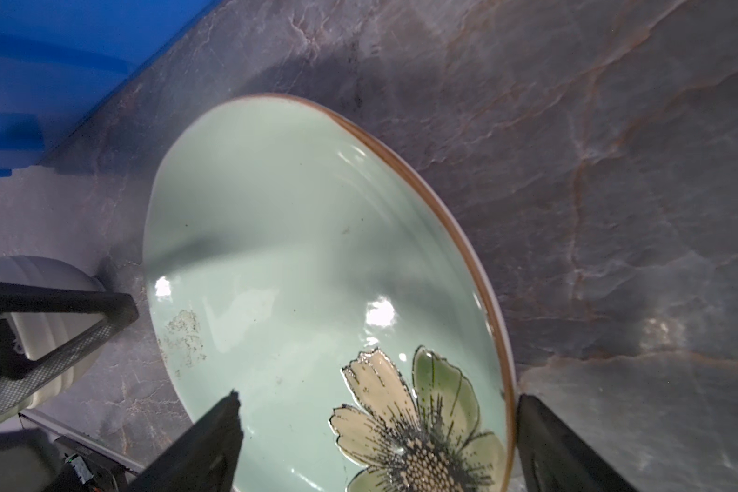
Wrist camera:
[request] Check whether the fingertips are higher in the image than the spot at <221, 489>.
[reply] yes
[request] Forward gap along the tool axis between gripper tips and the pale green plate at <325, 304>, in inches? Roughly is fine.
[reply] 2
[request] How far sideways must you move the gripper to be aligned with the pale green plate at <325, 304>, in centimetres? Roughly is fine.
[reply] 2 to the left
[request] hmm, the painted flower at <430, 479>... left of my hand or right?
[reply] right
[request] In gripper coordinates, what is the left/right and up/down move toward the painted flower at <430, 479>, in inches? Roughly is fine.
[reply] 1 to the right and 2 down
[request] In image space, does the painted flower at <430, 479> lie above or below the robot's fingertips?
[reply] below
